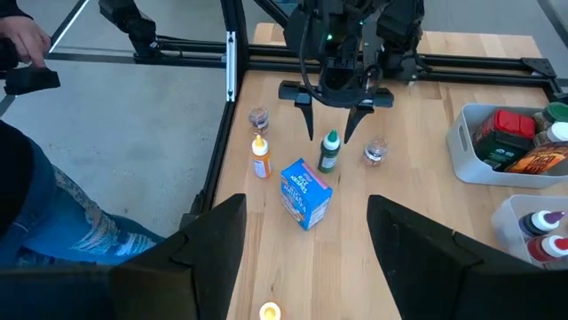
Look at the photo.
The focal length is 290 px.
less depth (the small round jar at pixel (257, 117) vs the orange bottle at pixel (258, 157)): the orange bottle
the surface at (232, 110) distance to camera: 0.660 meters
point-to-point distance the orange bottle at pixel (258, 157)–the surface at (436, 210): 0.341 meters
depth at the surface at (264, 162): 0.525 meters
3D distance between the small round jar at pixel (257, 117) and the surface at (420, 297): 0.535 meters
